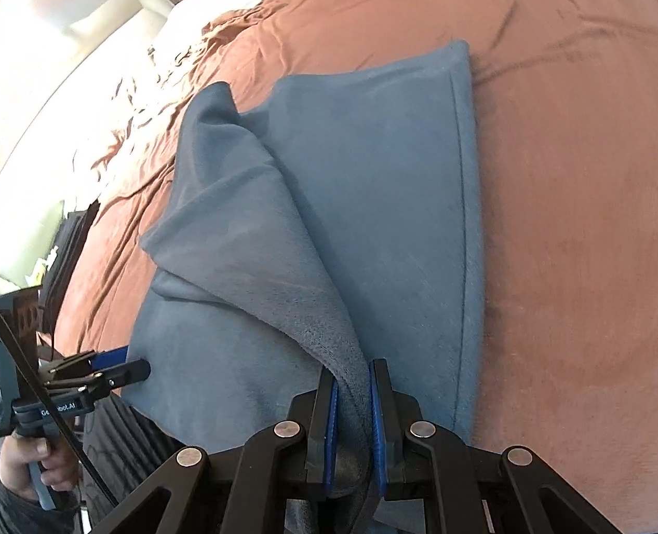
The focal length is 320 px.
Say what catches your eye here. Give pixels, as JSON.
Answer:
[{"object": "garment", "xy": [358, 187]}]

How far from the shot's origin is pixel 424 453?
66 mm

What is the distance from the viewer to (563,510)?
41 mm

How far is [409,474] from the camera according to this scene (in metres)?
0.062

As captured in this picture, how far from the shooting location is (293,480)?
6.2 centimetres
